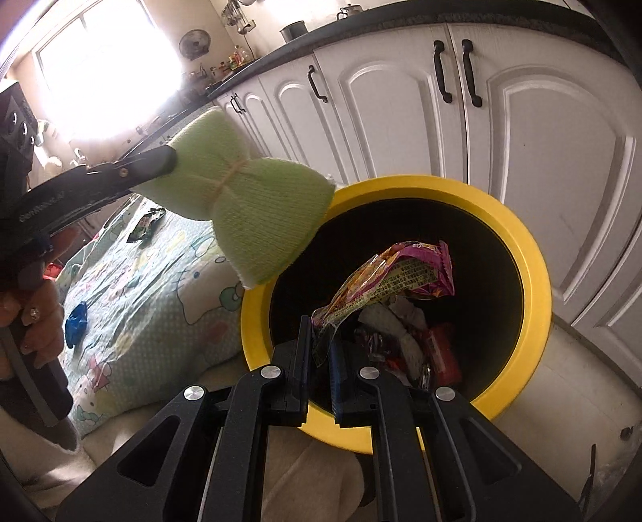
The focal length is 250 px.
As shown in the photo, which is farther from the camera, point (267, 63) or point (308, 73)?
point (267, 63)

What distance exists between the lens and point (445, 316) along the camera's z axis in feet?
1.110

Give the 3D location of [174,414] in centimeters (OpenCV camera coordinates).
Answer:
(-4.1, 4.3, 5.1)

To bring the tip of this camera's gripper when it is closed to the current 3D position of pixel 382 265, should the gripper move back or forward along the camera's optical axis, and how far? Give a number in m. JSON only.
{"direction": "back", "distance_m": 0.027}

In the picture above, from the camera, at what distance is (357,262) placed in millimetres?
328

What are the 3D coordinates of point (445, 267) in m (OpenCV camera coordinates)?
(0.057, 0.002, 0.101)

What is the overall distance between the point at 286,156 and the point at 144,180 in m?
1.129

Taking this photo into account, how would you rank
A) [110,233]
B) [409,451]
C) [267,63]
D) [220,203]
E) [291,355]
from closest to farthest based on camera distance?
1. [409,451]
2. [291,355]
3. [220,203]
4. [110,233]
5. [267,63]

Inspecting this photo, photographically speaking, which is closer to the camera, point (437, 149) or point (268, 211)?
point (268, 211)

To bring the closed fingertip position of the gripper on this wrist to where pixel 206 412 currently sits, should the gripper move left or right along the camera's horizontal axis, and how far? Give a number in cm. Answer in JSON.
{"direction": "left", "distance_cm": 3.5}

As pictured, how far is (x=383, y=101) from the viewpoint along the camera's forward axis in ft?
1.529

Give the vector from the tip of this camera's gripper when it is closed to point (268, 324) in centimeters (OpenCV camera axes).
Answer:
(-4.7, 1.8, 8.6)

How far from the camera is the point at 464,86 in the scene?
0.287 metres

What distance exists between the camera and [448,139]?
409 mm

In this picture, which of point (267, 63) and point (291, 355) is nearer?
point (291, 355)

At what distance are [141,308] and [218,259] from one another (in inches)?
3.89

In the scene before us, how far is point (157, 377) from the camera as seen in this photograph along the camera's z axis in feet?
0.641

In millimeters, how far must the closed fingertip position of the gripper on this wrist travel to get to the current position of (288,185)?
85

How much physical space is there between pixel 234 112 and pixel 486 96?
1.368m

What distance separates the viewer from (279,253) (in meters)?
0.140

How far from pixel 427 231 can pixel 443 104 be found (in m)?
0.299

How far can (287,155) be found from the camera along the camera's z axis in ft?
3.658

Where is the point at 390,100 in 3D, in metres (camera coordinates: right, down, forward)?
(0.161, -0.366, 0.450)

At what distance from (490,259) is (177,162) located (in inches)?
11.12

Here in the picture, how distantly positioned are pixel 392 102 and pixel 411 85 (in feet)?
0.256

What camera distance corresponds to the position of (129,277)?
0.262m

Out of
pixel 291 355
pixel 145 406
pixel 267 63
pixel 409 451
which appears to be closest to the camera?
pixel 409 451
